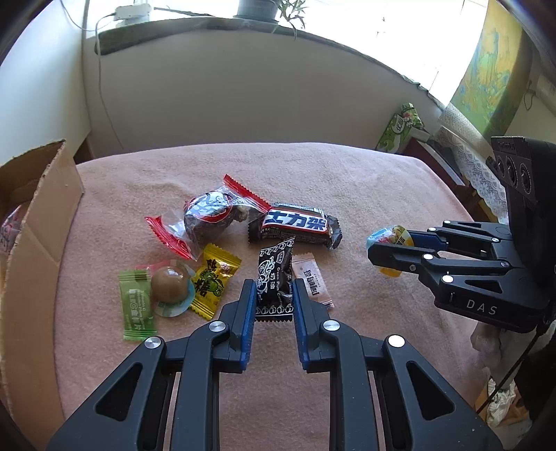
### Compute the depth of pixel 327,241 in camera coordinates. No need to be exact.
17 cm

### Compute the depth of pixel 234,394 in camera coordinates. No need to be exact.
10 cm

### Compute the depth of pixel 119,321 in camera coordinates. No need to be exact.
10 cm

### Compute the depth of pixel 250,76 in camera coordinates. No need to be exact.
50 cm

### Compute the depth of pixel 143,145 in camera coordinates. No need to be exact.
54 cm

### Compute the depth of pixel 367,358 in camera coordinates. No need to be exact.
6 cm

